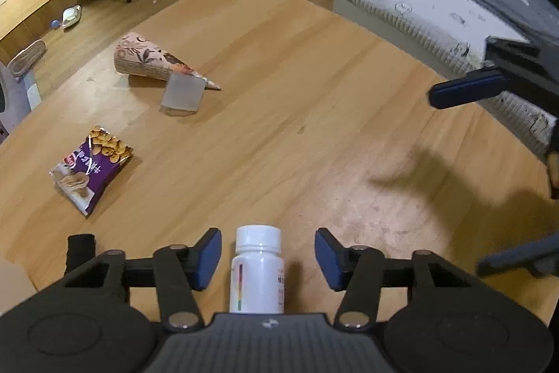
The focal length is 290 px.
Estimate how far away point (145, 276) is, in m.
0.094
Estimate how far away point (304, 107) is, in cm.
25.3
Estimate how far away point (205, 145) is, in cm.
23.9
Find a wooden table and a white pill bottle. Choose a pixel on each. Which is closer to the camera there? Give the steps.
Wooden table: at (311, 107), depth ≈ 25.3 cm
White pill bottle: at (259, 267), depth ≈ 16.3 cm
Comparison: 16.3 < 25.3
Closer to the camera: white pill bottle
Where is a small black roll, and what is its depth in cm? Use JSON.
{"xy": [81, 248], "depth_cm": 18.6}
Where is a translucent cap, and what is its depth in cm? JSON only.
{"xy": [182, 95], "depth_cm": 25.2}
